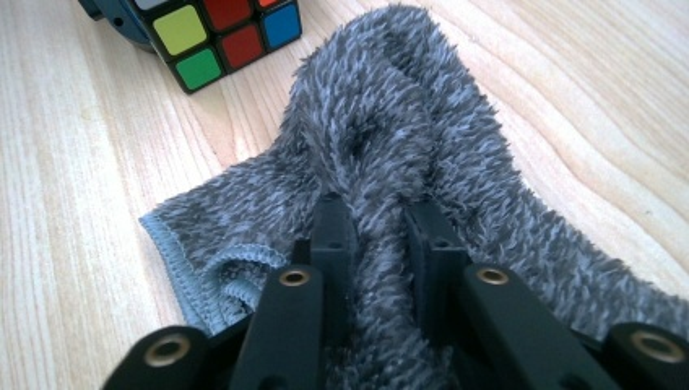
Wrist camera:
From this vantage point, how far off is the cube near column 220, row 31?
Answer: 0.131 m.
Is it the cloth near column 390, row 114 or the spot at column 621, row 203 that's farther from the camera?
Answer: The spot at column 621, row 203.
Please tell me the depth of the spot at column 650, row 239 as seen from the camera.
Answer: 0.115 m.
